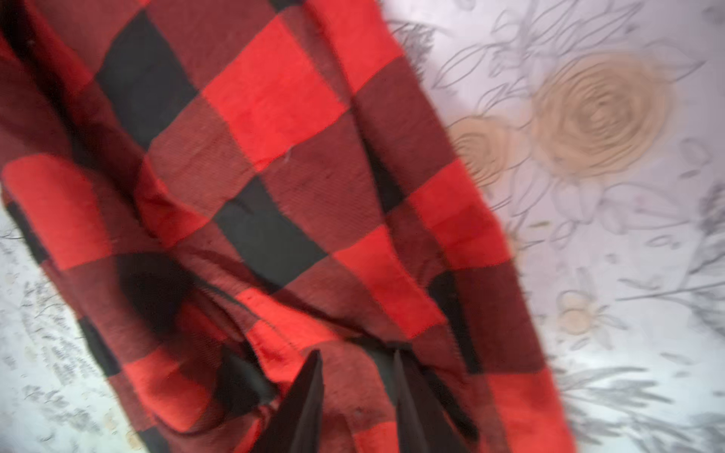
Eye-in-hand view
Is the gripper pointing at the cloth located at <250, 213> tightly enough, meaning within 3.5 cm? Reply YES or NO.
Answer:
NO
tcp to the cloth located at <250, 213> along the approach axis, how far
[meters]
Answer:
Ignoring sideways offset, the cloth located at <250, 213> is ahead of the fingertips along the approach axis by 0.037 m.
